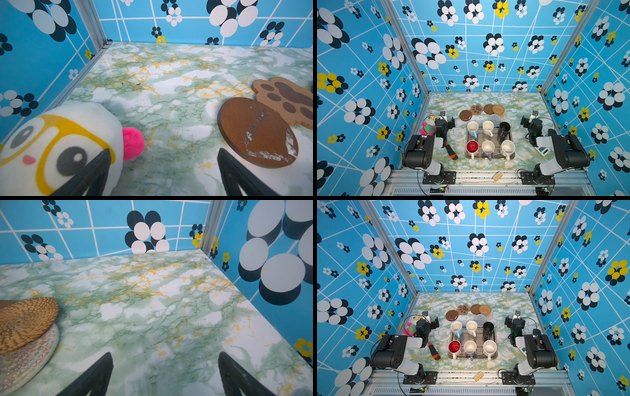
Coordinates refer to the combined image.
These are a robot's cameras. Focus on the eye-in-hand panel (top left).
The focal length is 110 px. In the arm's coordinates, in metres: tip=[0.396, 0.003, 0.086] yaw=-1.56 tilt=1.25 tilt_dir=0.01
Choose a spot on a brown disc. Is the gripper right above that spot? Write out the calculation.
Brown disc: pixel (257, 132)
Spot straight below the gripper: (162, 174)
Error right in the image ≈ 0.156 m
Error up in the image ≈ 0.049 m
Image right, in the arm's axes = (cos(yaw), sin(yaw)) = (cos(-1.56), sin(-1.56)) = (0.011, -1.000)
Image up, in the arm's axes = (-sin(yaw), cos(yaw)) = (1.000, 0.011)
Move = error right * image right + error up * image up = 0.156 * (0.011, -1.000) + 0.049 * (1.000, 0.011) = (0.051, -0.155) m
Goal = tip + move = (0.396, 0.003) + (0.051, -0.155) = (0.447, -0.152) m
Distance to move = sqrt(0.051^2 + (-0.155)^2) = 0.163 m
Lined up (within 0.02 m)? 0.163 >= 0.02, so no
